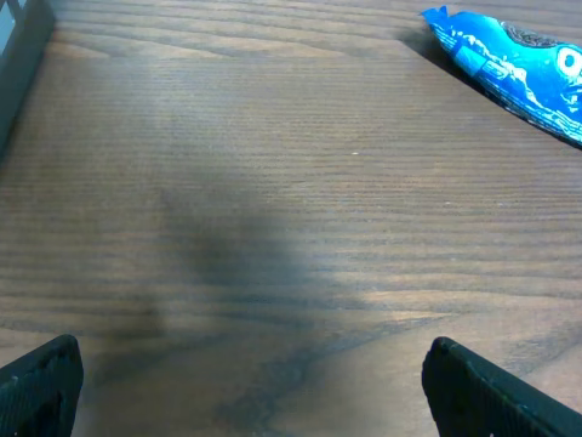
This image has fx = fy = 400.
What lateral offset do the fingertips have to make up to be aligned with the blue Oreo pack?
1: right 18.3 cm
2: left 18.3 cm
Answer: 1
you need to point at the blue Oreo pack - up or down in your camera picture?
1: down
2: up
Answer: 2
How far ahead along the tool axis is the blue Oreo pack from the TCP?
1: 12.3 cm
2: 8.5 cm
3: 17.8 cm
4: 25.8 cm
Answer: 3
